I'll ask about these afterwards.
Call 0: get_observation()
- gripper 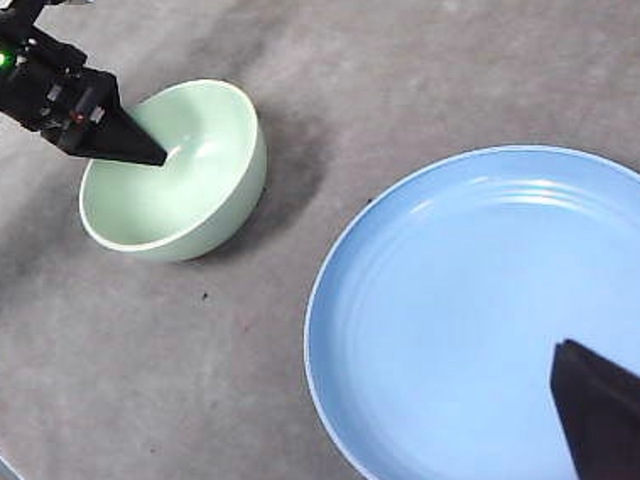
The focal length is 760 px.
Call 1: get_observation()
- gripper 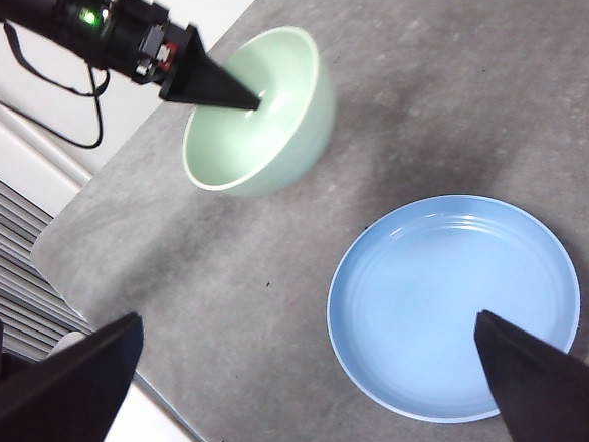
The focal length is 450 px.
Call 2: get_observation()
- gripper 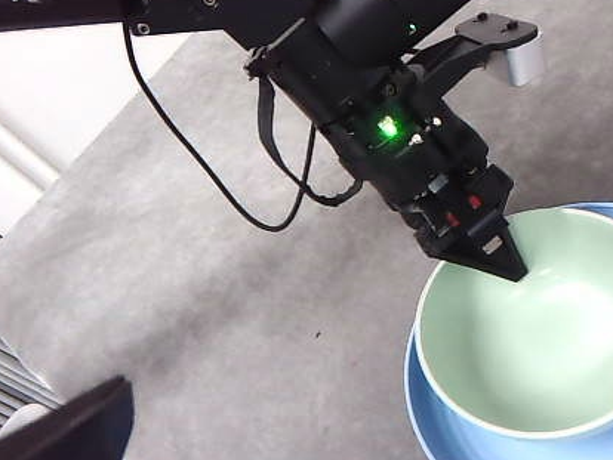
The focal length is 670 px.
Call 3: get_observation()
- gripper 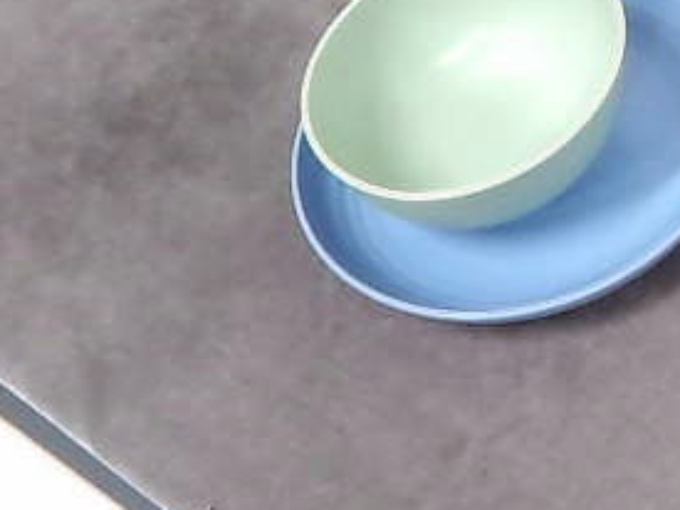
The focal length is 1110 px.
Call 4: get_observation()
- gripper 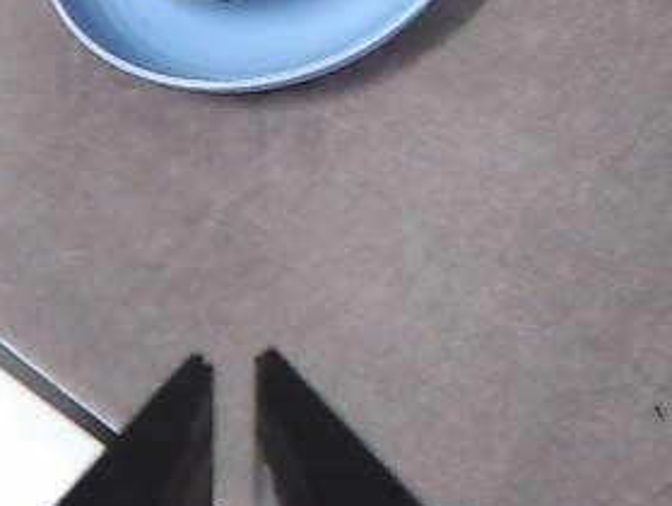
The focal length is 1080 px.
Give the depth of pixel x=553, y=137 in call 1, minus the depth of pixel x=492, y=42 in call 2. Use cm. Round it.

12 cm

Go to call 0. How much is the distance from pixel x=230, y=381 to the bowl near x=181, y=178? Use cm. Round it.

16 cm

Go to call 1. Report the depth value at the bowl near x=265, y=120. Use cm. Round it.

42 cm

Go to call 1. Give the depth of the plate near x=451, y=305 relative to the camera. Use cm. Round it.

38 cm

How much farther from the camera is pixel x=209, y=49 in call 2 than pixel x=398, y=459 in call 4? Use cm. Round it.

47 cm

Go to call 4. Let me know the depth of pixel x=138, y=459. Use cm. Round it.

10 cm

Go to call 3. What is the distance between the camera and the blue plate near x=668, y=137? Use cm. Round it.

45 cm

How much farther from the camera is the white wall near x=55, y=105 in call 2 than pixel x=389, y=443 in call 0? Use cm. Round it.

105 cm

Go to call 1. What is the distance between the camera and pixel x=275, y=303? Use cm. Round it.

47 cm

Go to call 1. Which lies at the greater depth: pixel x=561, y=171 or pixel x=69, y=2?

pixel x=561, y=171

